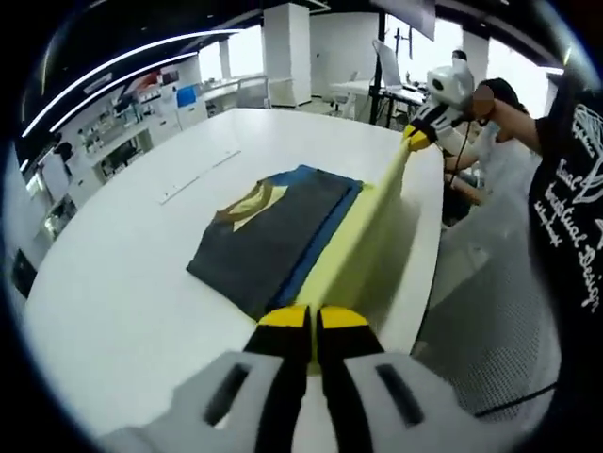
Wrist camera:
From where the picture was taken, the spot at x=290, y=70 is about 3330 mm away.
As for the spot at x=181, y=157 and the spot at x=258, y=70, the farther away is the spot at x=258, y=70.
The camera is separated from the spot at x=186, y=225 by 345 mm.
The spot at x=304, y=314 lies at roughly 100 mm from the camera.
By my estimate, the spot at x=198, y=149 is 617 mm from the camera.
From the lens, the spot at x=209, y=85 is about 3902 mm away.
